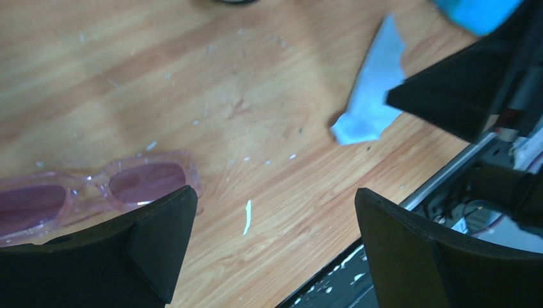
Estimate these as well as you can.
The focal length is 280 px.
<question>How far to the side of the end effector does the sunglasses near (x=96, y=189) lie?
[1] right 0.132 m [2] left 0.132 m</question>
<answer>2</answer>
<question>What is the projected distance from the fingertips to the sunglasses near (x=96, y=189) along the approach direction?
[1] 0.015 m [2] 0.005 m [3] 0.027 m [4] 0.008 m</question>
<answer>3</answer>
